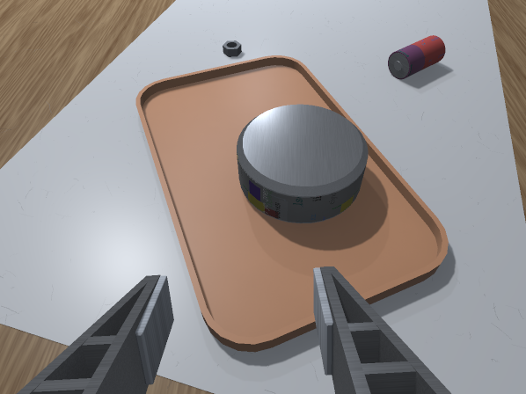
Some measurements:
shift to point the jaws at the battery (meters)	0.142 to the right; 0.055 up
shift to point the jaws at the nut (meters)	0.025 to the left; 0.062 up
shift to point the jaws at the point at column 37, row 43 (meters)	0.227 to the left; 0.066 up
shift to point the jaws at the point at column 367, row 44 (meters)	0.114 to the right; 0.065 up
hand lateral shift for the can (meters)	0.029 to the right
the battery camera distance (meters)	0.348
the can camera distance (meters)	0.237
